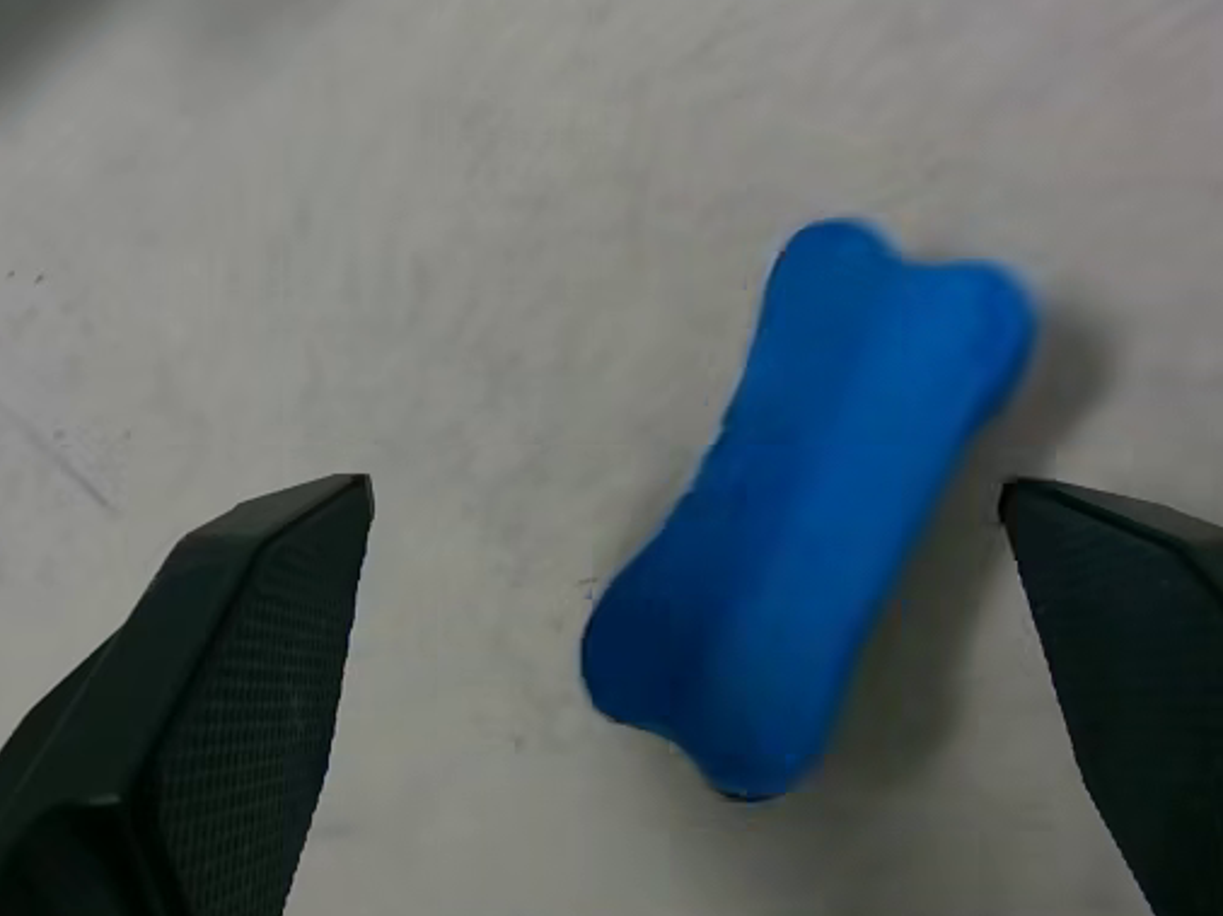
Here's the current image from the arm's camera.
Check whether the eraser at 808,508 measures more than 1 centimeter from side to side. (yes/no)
yes
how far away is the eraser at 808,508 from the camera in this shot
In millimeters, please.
113 millimeters
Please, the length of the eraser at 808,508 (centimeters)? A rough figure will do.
7 centimeters
